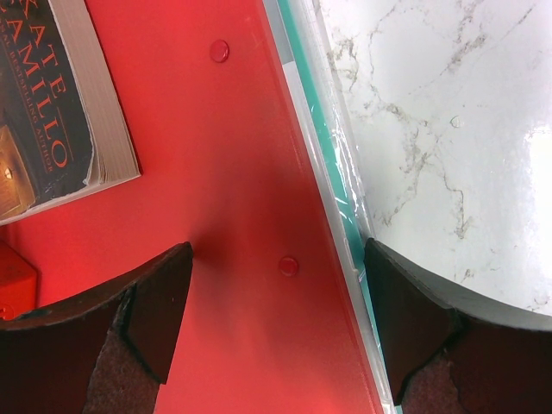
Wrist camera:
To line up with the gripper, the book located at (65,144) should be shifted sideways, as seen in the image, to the right.
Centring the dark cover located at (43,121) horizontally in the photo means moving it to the right.
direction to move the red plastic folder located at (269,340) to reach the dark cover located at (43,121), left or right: left
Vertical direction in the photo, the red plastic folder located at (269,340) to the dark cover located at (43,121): up.
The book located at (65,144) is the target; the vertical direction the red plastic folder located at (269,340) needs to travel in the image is up.
